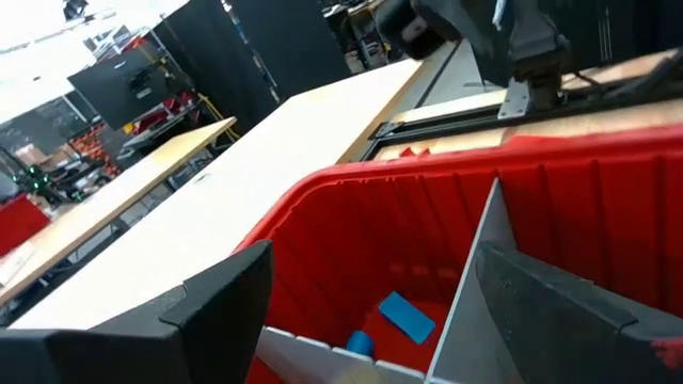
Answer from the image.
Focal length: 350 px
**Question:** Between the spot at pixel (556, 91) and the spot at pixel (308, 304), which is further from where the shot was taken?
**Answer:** The spot at pixel (556, 91).

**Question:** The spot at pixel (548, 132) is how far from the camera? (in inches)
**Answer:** About 23.5 inches.

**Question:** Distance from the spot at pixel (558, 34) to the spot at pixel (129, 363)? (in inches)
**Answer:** About 26.9 inches.

